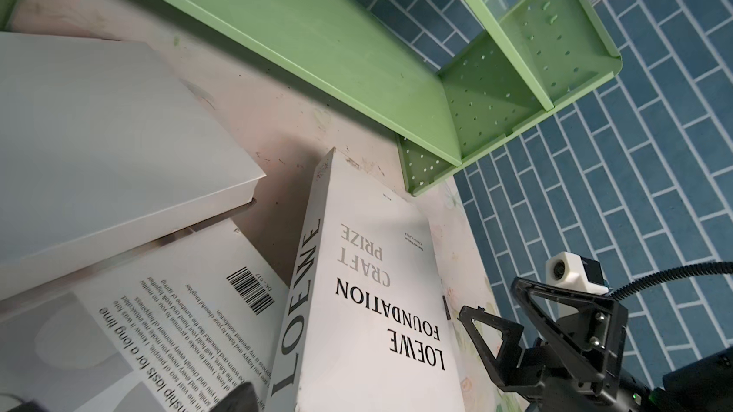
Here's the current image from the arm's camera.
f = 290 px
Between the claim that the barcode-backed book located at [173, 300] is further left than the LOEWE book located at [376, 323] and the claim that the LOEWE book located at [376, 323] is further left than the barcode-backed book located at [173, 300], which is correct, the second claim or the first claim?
the first claim
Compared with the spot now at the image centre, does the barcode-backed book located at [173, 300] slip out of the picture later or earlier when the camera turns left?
later
